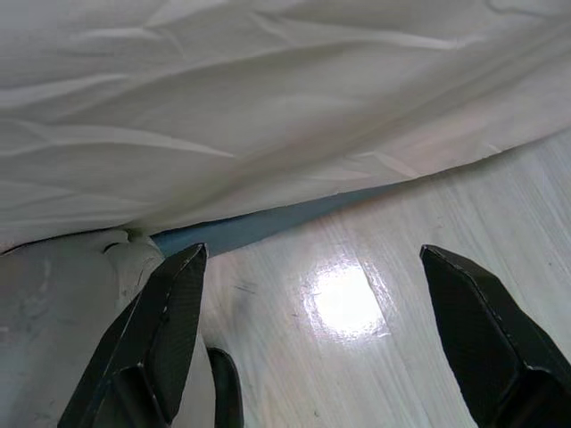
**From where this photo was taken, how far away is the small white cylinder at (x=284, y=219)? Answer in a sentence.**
I can't tell, because I don't see any small white cylinder.

